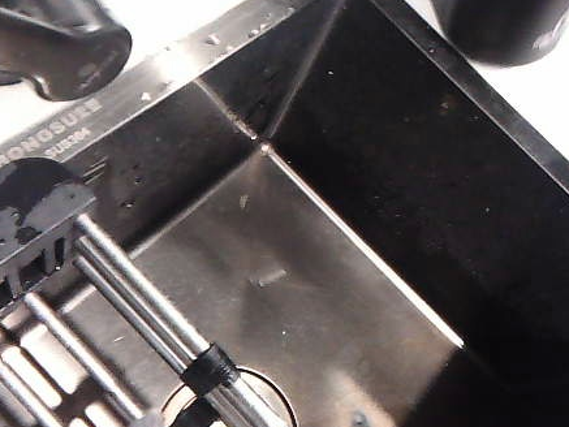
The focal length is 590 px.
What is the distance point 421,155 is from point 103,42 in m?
0.283

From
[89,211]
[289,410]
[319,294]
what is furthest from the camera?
[319,294]

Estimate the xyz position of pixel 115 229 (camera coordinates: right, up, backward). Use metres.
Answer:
(-0.120, -0.011, -0.426)

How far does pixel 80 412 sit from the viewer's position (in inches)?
17.18

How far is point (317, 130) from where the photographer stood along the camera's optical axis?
0.508 metres

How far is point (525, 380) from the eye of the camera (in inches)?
20.34

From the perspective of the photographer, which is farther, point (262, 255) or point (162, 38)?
point (262, 255)

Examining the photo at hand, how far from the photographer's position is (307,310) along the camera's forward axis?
1.702ft

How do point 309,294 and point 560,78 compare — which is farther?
point 309,294

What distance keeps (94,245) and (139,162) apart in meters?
0.083

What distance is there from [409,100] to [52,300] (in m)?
0.302

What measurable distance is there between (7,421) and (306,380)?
0.726 feet

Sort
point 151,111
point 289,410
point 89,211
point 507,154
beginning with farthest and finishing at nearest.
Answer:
1. point 289,410
2. point 507,154
3. point 151,111
4. point 89,211

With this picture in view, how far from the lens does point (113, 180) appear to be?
356mm

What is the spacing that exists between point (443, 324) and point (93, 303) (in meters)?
0.309

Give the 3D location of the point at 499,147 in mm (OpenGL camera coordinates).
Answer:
(148, 45, -400)

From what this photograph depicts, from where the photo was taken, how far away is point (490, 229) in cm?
44.9

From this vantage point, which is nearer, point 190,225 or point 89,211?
point 89,211

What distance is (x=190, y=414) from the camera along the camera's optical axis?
326mm

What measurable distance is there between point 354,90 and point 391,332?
0.223m

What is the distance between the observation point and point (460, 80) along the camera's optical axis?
1.297 feet

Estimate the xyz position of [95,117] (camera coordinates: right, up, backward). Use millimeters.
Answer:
(-94, 48, -301)

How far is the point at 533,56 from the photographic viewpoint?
41.7 centimetres
